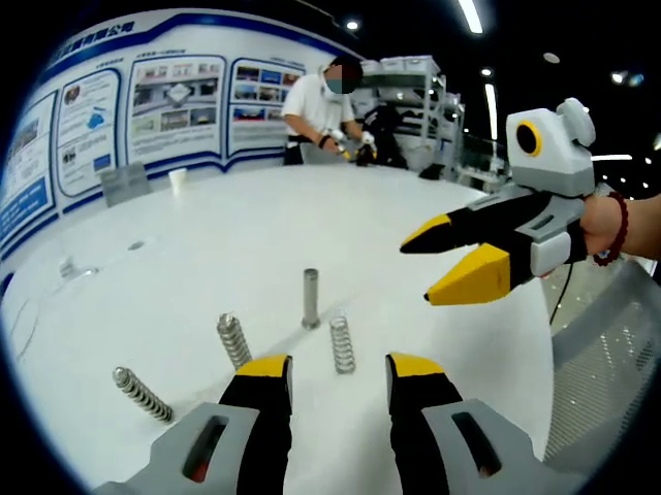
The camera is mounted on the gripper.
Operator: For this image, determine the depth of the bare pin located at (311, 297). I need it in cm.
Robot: It's 17.3 centimetres away.
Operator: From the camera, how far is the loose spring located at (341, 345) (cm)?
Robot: Maybe 16.7 centimetres.
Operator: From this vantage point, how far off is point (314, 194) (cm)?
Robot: Looks like 61.5 centimetres.
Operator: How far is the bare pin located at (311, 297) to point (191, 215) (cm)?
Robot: Approximately 42.7 centimetres.
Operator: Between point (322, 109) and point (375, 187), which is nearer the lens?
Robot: Point (375, 187) is closest.
